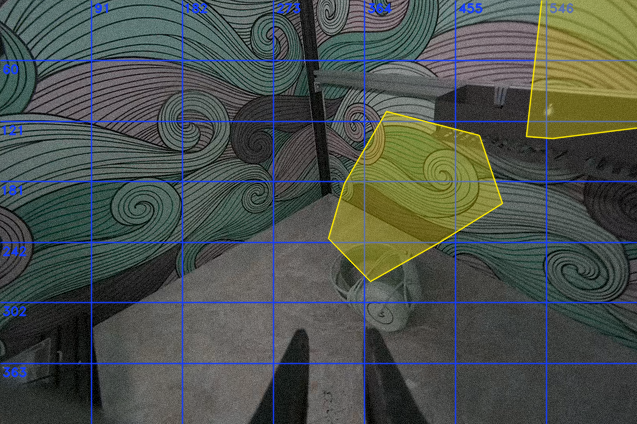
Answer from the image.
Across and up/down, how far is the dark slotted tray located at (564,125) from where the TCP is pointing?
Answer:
It needs 27.8 centimeters right and 0.3 centimeters up.
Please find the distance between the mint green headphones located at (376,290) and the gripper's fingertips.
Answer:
About 43.5 centimeters straight-line.
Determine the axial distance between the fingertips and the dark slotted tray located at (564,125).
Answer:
25.7 centimeters.
